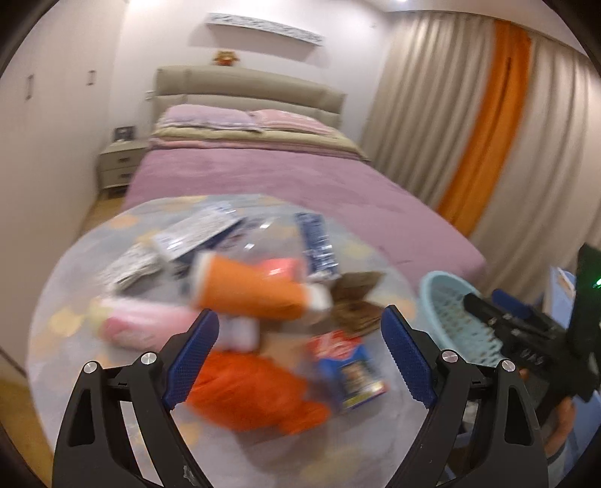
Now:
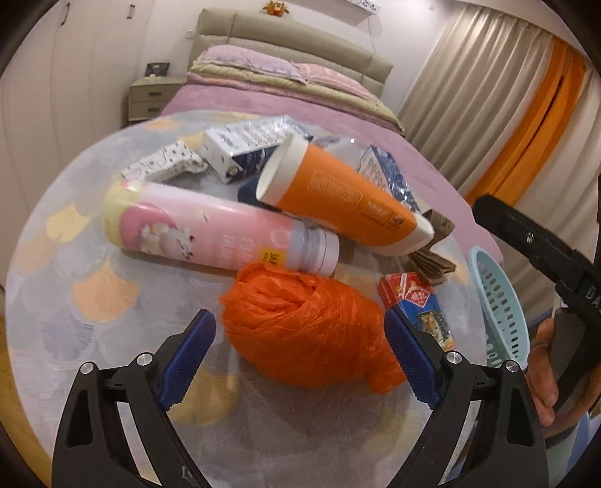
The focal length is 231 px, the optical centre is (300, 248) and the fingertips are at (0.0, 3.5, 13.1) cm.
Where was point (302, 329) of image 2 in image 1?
[213, 397]
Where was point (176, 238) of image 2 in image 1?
[142, 338]
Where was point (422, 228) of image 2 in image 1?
[313, 308]
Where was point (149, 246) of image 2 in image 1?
[125, 343]
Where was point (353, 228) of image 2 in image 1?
[263, 313]
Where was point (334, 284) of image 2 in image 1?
[245, 360]
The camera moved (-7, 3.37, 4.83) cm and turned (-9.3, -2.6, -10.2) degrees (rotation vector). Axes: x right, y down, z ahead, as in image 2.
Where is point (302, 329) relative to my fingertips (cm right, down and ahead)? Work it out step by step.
In image 1: (213, 397)
Lens distortion: too large to triangulate
Estimated depth ≈ 9.7 cm
Right of the camera = (x - centre x) · depth / focal length = (302 - 300) · 9.7 / 231 = 0.1 cm
Down from the camera = (y - centre y) · depth / focal length = (329 - 248) · 9.7 / 231 = 3.4 cm
From the fingertips = (right, down, depth) - fingertips = (0.1, 3.4, 9.7) - (0.0, 3.5, 13.1) = (0.1, -0.1, -3.4) cm
Is that point where the fingertips would close? maybe
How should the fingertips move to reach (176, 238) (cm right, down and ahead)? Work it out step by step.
In image 1: (142, 338)
Lens distortion: too large to triangulate
Estimated depth ≈ 12.4 cm
Right of the camera ≈ -7.4 cm
Down from the camera ≈ -0.6 cm
From the fingertips = (right, down, depth) - fingertips = (-7.4, -0.6, 12.4) - (0.0, 3.5, 13.1) = (-7.4, -4.1, -0.7) cm
Is that point where the fingertips would close? no
